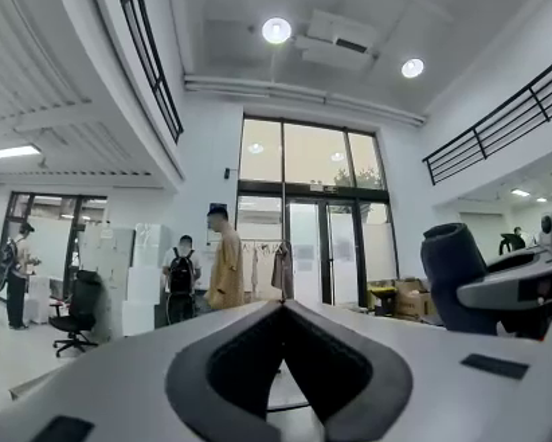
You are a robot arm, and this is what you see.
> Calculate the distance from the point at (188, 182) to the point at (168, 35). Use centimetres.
Roughly 257.6 cm
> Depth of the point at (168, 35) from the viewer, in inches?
Roughly 91.5 in
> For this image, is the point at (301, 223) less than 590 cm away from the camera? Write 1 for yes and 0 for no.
1
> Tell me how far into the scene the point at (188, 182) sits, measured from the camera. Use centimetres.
Roughly 340.4 cm
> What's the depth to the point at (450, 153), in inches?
Roughly 151.7 in
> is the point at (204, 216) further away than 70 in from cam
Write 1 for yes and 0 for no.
1
